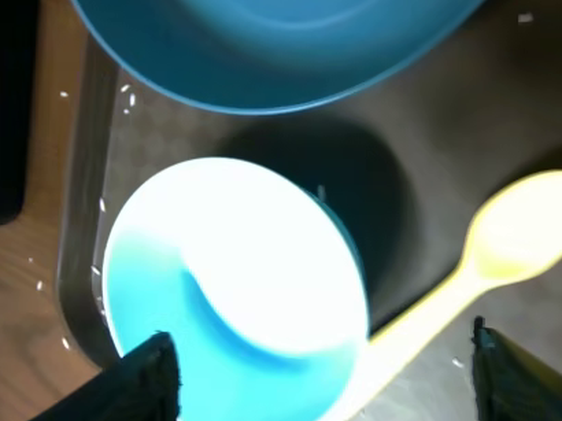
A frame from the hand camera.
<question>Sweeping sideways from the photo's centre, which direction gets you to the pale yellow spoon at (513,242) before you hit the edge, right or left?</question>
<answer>right</answer>
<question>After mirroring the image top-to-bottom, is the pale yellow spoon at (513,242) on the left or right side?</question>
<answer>right</answer>
